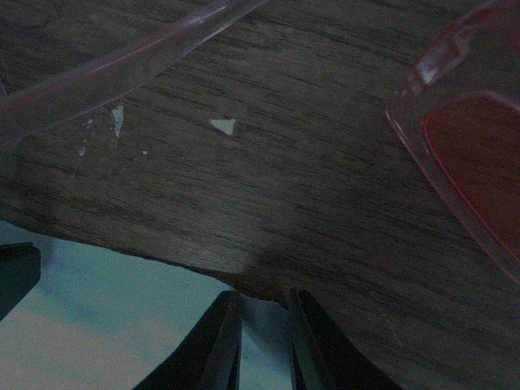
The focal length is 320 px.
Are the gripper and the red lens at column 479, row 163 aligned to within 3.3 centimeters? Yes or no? no
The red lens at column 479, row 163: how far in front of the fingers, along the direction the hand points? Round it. 1 centimeter
